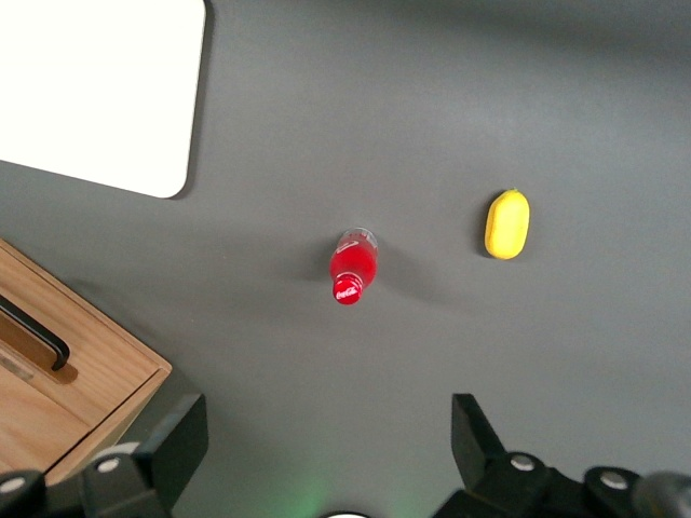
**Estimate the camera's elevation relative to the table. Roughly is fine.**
0.55m.

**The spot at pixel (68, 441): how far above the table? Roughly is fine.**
0.19m.

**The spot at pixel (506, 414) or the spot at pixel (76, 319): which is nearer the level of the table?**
The spot at pixel (506, 414).

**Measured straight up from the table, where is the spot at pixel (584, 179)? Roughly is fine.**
0.00m.

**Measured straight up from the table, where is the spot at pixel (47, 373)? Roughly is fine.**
0.14m.

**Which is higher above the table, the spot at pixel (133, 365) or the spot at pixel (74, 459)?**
The spot at pixel (74, 459).

